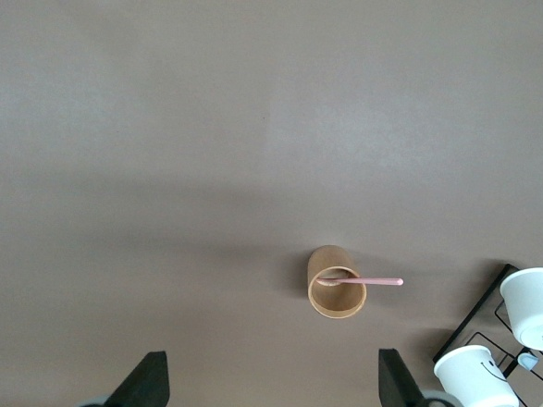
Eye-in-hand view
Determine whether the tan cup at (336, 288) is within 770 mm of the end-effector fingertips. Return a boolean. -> true
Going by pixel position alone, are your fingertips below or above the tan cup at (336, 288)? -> below
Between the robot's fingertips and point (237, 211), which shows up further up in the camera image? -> point (237, 211)
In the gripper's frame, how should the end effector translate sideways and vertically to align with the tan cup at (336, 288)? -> 75 mm right / 89 mm down
